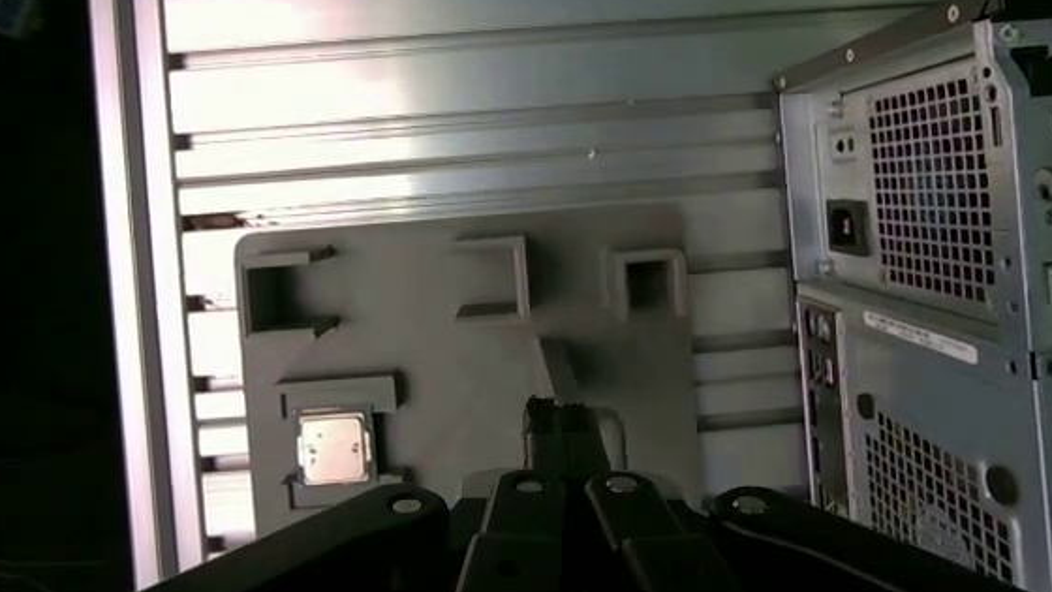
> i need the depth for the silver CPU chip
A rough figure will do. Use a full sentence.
Relative to the camera, the silver CPU chip sits at a depth of 14 in.
